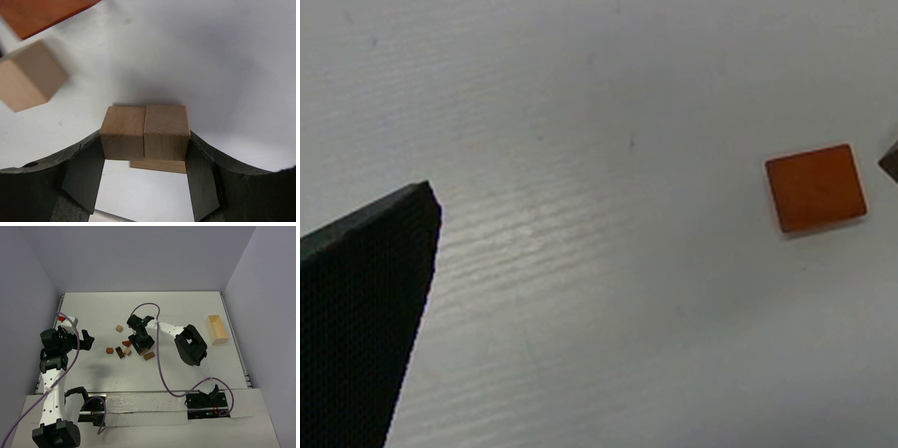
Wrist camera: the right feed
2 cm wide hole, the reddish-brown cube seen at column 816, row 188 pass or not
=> Nope.
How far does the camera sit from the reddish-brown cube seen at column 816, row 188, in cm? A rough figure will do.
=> 33
